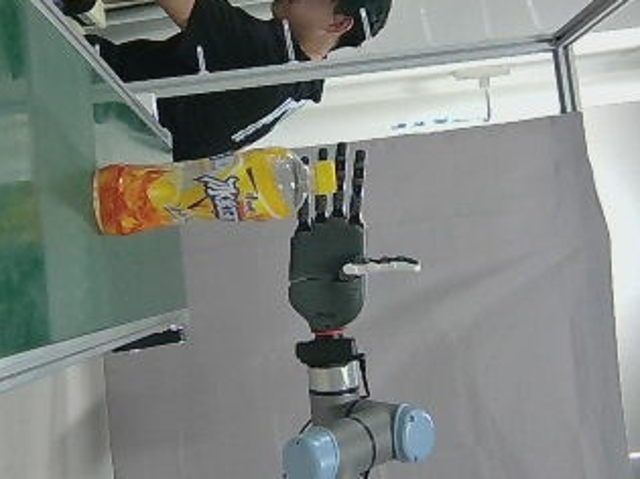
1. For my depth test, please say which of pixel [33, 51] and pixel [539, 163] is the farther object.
pixel [539, 163]
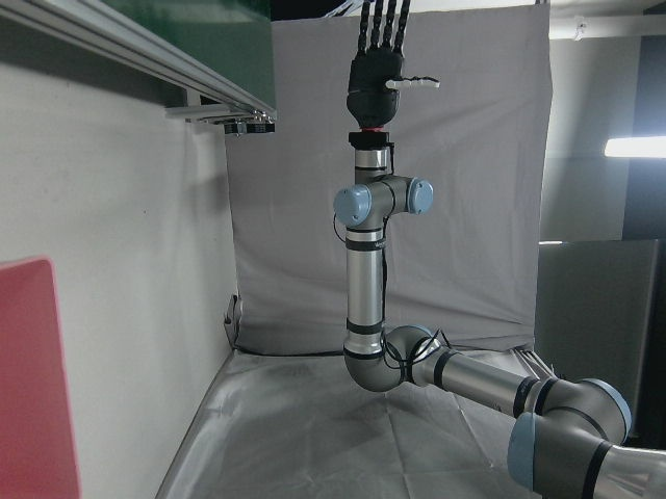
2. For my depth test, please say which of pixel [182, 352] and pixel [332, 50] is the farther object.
pixel [332, 50]
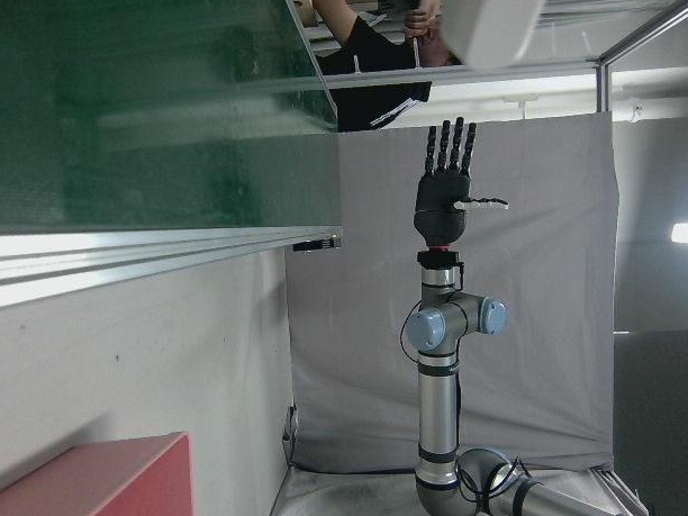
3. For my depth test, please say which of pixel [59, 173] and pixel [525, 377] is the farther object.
pixel [525, 377]
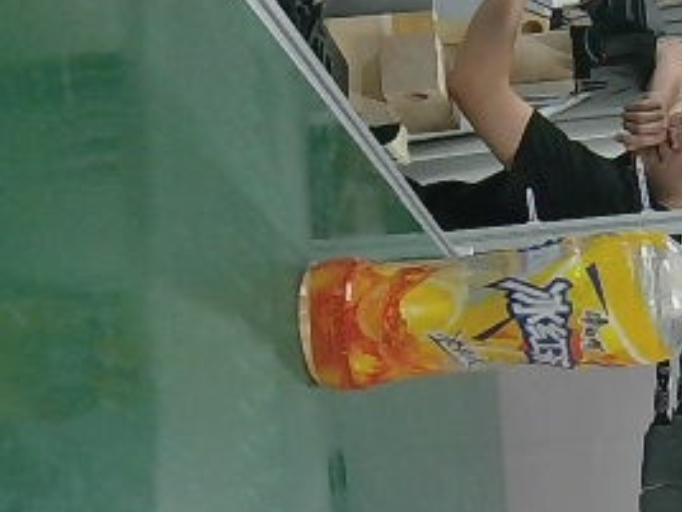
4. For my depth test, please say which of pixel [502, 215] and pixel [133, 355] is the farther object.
pixel [502, 215]
